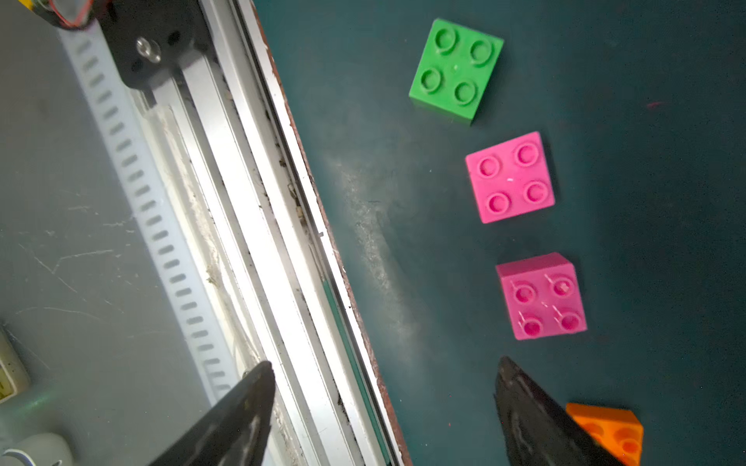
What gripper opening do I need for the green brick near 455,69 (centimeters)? 3.2
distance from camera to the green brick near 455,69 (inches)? 4.6
